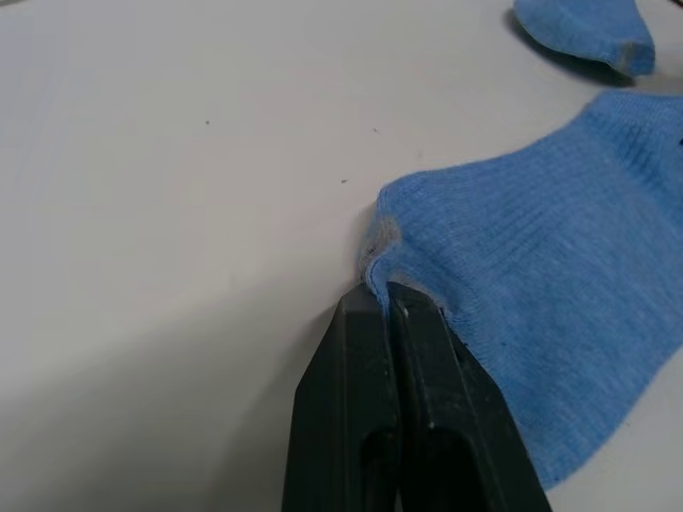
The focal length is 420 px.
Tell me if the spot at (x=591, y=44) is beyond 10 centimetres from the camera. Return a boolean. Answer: true
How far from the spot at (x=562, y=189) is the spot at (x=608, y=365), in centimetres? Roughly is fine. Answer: 6 centimetres
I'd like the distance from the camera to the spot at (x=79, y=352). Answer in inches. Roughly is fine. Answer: 3 inches
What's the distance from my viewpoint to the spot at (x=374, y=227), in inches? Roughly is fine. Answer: 4 inches
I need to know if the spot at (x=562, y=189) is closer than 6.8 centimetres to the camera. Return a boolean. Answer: false
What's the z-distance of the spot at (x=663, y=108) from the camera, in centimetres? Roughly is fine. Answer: 16 centimetres
